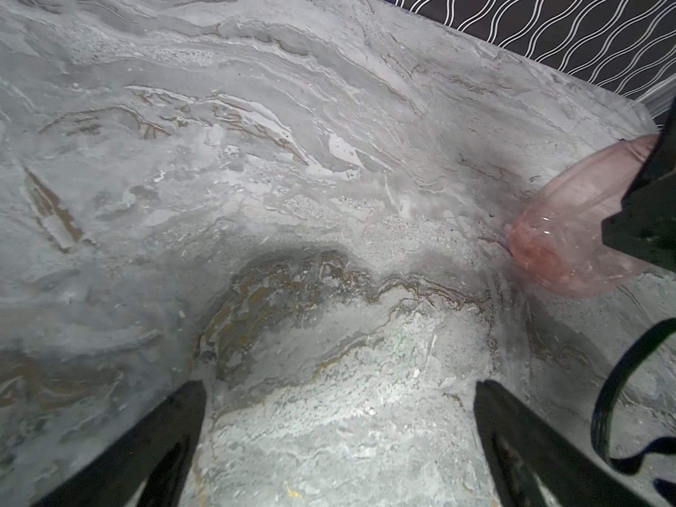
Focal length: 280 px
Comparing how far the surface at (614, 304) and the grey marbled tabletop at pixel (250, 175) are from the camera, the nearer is the grey marbled tabletop at pixel (250, 175).
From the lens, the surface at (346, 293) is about 19 centimeters away.
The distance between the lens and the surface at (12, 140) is 15 centimeters.
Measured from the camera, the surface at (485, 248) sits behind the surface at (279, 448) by 10 centimeters.
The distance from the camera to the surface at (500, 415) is 8 centimeters.
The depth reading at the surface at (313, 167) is 22 centimeters.
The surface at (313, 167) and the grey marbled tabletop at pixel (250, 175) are 5 centimeters apart.
